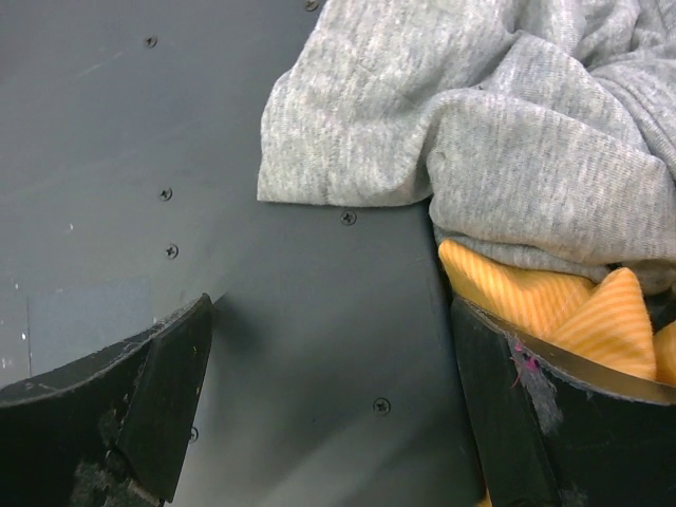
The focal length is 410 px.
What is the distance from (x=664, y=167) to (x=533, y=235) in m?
0.035

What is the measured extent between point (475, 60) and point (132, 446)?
0.460 ft

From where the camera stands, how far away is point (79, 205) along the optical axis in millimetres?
160

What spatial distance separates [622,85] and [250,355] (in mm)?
143

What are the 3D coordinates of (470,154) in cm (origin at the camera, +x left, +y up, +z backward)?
(-4.0, 2.9, -12.1)

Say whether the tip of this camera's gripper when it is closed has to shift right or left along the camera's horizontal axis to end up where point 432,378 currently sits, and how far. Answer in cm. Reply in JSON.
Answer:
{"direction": "right", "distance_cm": 3.4}

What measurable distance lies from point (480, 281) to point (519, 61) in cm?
6.8

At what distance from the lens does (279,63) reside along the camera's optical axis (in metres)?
0.161

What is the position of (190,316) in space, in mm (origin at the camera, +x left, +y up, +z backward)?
(45, -19, -129)

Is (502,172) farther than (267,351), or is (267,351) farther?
(267,351)

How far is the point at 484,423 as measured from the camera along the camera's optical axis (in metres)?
0.117

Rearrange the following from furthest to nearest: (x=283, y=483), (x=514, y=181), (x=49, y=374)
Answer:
(x=283, y=483)
(x=514, y=181)
(x=49, y=374)

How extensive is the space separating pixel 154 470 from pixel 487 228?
111 millimetres

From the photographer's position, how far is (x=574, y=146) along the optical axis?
0.362 ft

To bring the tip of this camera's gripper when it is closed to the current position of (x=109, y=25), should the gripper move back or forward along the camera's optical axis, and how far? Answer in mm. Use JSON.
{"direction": "forward", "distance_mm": 22}

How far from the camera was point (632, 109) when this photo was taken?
113mm

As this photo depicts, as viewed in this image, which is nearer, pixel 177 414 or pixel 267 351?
pixel 177 414

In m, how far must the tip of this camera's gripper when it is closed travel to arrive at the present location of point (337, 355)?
0.016

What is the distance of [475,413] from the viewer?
0.406ft

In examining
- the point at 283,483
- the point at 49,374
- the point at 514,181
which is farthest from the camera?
the point at 283,483

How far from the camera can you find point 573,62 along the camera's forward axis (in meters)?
0.119

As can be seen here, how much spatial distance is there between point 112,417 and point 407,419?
0.091 m

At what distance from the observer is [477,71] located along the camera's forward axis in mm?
129

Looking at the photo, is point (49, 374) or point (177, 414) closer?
point (49, 374)

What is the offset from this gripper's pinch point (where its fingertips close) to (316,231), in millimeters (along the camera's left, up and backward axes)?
(5, 29, -1)

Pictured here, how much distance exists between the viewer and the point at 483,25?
12.4 cm

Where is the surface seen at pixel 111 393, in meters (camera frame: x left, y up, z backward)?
(0.045, -0.028, -0.083)
